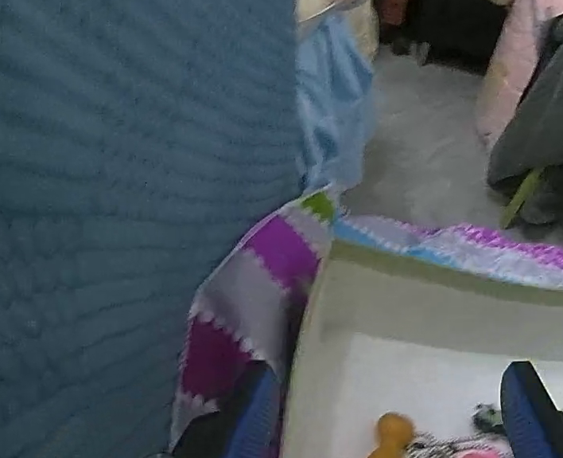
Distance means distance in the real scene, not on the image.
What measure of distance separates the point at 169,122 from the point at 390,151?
1.115 metres

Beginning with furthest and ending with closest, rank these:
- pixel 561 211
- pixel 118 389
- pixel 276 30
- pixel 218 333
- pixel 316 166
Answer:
pixel 561 211 → pixel 316 166 → pixel 276 30 → pixel 218 333 → pixel 118 389

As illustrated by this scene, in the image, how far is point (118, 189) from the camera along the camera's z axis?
18.1 cm

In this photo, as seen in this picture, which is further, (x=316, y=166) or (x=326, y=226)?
(x=316, y=166)

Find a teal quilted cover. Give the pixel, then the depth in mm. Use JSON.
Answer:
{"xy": [1, 65], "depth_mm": 108}

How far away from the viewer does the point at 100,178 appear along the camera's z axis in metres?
0.168

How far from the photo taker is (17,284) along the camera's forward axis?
0.127m

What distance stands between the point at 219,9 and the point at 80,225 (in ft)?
0.450

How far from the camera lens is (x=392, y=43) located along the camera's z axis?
1.669m

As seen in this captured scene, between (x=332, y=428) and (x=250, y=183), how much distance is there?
7.15 inches

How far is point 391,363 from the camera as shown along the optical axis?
370 mm

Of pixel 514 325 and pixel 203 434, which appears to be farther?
pixel 514 325

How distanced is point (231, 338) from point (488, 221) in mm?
972

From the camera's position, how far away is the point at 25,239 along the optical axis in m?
0.129

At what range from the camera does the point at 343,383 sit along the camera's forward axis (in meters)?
0.359

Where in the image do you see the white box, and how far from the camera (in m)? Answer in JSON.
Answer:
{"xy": [479, 296], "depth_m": 0.314}

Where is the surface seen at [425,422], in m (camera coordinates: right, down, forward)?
(0.103, 0.145, 0.334)

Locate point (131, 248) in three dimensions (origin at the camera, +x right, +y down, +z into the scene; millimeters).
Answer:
(-63, 7, 198)

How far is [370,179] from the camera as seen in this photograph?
118.0cm
